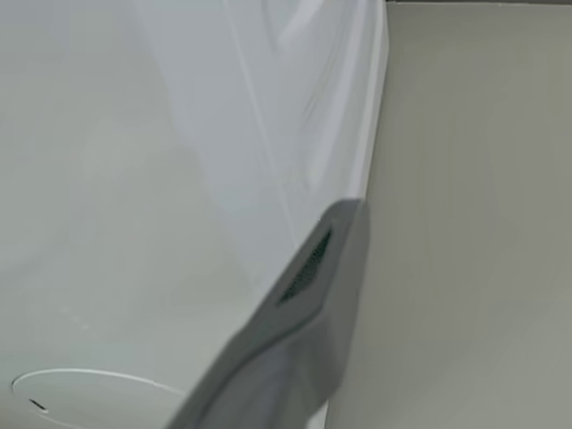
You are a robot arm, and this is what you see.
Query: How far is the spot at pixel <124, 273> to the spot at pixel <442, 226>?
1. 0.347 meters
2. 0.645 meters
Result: 1. 0.347 meters
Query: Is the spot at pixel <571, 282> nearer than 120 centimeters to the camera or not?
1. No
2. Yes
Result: 2. Yes
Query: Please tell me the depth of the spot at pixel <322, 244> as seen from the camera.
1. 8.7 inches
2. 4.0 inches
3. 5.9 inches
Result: 2. 4.0 inches
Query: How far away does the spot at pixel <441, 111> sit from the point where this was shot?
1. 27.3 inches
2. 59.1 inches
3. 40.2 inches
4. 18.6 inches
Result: 1. 27.3 inches
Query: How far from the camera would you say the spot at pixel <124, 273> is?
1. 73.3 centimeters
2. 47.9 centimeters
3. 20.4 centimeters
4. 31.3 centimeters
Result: 4. 31.3 centimeters
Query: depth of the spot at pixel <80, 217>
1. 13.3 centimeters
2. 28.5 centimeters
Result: 2. 28.5 centimeters
